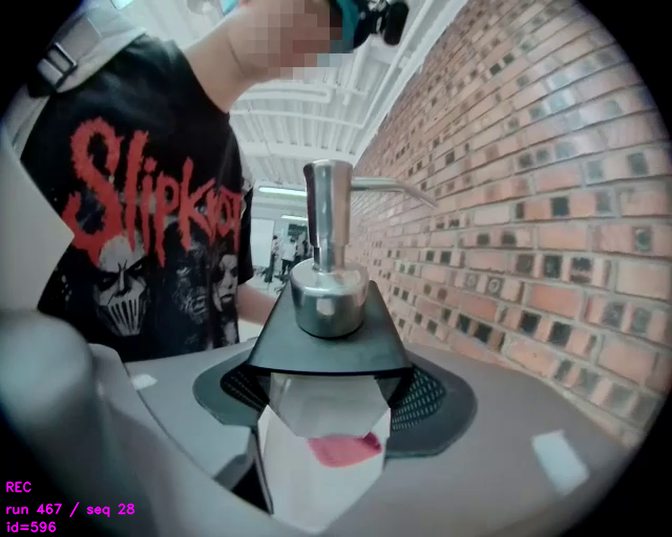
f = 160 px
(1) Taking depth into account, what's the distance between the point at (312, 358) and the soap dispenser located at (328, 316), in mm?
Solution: roughly 22 millimetres
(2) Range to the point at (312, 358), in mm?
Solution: Its depth is about 69 millimetres.
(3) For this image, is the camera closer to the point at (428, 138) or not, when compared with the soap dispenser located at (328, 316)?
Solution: no
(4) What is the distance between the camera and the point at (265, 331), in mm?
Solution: 81 millimetres or so.
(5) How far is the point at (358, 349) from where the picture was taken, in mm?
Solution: Its depth is about 72 millimetres.
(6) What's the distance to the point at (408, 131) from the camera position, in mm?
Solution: The depth is 713 millimetres.
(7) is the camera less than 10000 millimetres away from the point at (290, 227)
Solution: yes
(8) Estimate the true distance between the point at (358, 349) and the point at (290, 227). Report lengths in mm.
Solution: I get 4836 millimetres.
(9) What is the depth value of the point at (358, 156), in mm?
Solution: Estimated at 1877 millimetres.
